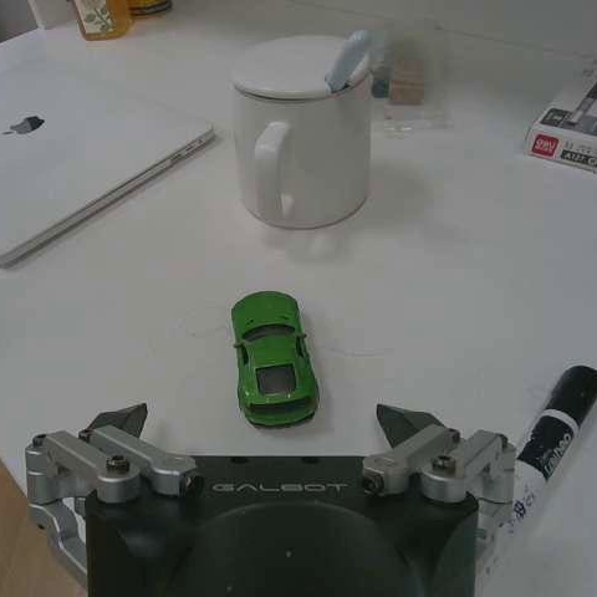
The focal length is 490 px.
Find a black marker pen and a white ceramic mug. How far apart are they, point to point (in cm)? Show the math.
Black marker pen: at (552, 427), depth ≈ 20.5 cm
White ceramic mug: at (301, 131), depth ≈ 27.5 cm
Difference in the image plane ≈ 17.9 cm
Depth difference = 27.5 - 20.5 = 7.0 cm
Distance = sqrt(difference in the image plane^2 + depth difference^2) = sqrt(17.9^2 + 7.0^2) = 19.2 cm
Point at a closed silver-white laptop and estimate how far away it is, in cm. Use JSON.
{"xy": [35, 154], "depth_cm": 41.2}
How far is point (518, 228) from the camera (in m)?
0.307
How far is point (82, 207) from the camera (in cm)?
35.6
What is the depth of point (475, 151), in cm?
36.7
